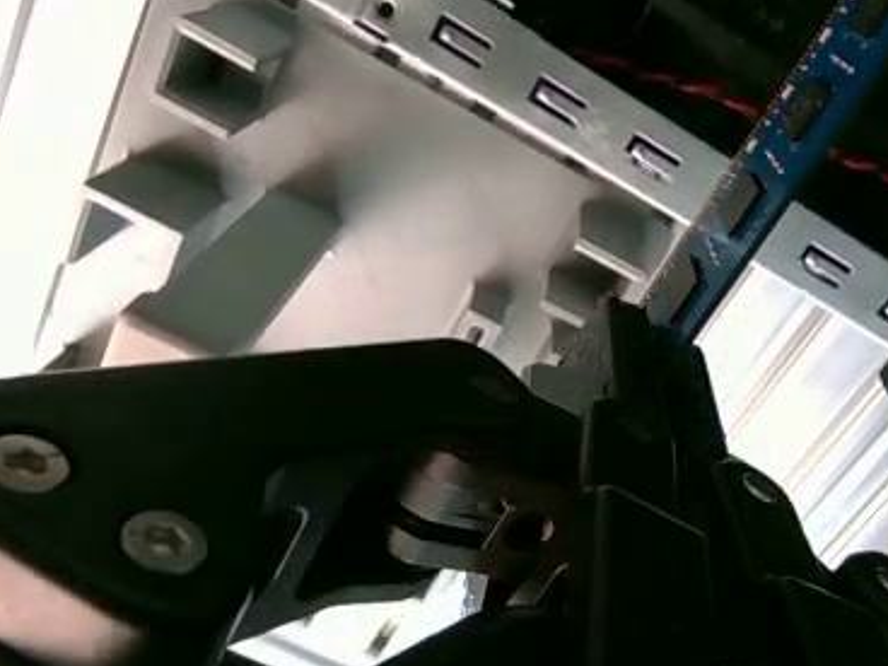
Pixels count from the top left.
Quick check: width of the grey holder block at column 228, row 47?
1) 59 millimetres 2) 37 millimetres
2
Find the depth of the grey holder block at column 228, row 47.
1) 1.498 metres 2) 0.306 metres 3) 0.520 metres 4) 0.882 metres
2
